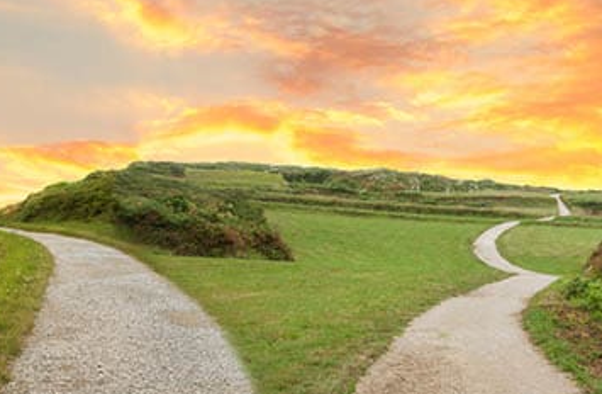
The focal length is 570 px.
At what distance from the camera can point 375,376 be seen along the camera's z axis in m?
13.3

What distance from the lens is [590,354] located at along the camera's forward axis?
14.3m

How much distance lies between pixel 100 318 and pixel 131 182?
32.3 metres

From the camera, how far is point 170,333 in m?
16.4

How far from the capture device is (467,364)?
14.3 meters

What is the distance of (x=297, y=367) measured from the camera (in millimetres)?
13484

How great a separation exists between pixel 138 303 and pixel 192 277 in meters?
6.25

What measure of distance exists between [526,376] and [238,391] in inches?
270

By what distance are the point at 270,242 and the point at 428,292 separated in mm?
16028

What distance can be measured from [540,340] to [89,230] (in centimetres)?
3222

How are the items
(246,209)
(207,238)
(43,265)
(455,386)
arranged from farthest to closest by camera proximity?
1. (246,209)
2. (207,238)
3. (43,265)
4. (455,386)

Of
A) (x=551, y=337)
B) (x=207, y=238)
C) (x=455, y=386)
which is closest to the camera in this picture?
(x=455, y=386)

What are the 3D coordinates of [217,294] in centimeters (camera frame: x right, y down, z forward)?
(-327, 388, 2249)

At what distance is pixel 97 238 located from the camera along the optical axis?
3694 centimetres

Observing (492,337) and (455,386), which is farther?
(492,337)

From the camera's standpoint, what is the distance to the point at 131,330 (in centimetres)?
1621

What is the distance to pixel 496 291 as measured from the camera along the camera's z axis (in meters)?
27.6

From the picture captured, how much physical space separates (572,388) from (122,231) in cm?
3213

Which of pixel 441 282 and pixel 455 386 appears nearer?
pixel 455 386

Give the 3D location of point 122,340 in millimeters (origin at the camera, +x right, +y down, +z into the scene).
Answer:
(-4715, 3827, 15142)

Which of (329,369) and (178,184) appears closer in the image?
(329,369)

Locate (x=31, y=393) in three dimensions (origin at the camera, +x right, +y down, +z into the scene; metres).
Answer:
(-5.22, 3.81, 11.07)

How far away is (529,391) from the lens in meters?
12.1
